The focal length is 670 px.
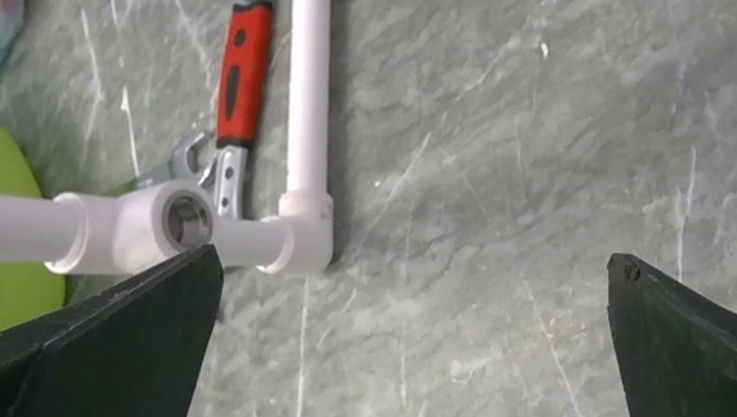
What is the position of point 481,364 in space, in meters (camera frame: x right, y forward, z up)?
(0.063, 0.362, -0.084)

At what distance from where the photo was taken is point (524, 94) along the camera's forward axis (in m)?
0.37

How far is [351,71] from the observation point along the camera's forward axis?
0.44 m

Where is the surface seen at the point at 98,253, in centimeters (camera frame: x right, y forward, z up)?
(-11.0, 28.5, -1.8)

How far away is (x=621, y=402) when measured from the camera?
31.7cm

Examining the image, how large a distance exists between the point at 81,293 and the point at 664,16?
0.49 meters

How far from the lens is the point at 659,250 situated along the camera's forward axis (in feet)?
1.03

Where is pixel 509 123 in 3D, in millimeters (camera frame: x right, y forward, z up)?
(80, 369, 48)

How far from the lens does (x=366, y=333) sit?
40.7 centimetres

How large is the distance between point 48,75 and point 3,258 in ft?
1.42

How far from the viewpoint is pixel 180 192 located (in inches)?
11.81

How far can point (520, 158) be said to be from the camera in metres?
0.36

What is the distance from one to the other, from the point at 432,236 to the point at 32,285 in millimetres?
322

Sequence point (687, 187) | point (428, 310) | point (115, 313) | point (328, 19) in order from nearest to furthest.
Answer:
point (115, 313) < point (687, 187) < point (428, 310) < point (328, 19)

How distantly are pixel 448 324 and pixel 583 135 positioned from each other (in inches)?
5.06

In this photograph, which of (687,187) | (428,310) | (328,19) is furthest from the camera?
(328,19)

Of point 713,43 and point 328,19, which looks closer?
point 713,43

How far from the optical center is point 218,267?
15.9 cm

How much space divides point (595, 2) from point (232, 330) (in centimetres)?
31.6

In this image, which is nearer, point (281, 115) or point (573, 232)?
point (573, 232)

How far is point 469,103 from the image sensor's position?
38.5 cm

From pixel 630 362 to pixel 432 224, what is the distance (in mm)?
265
